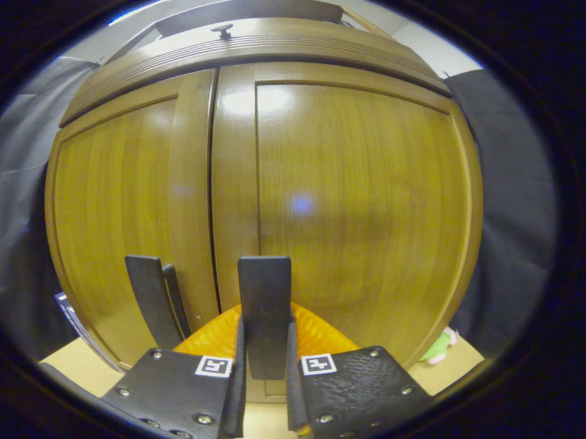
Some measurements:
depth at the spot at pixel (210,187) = 12.6 centimetres
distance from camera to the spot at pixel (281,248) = 13.8 centimetres
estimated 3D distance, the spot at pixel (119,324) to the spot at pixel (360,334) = 27.1 centimetres
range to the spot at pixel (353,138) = 13.6 centimetres
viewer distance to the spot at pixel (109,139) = 11.1 centimetres
